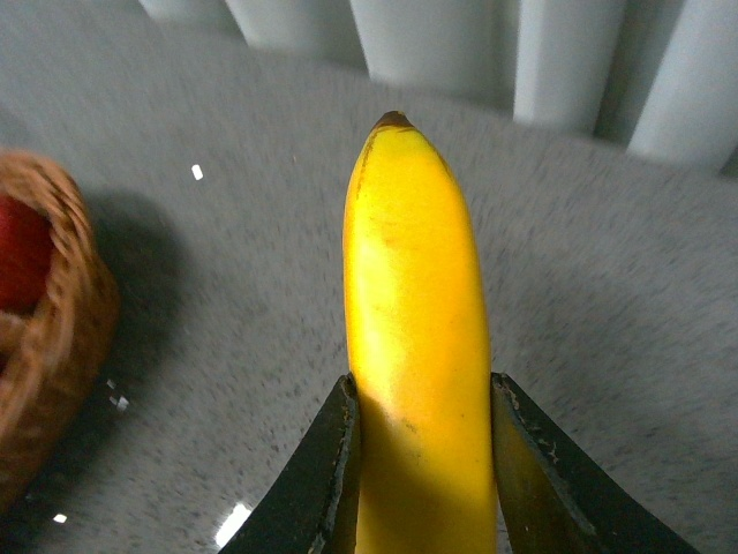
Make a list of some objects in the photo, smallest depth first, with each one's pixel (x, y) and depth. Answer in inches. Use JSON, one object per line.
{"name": "brown wicker basket", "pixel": [54, 353], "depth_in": 8.8}
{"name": "red apple", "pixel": [25, 242], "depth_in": 11.2}

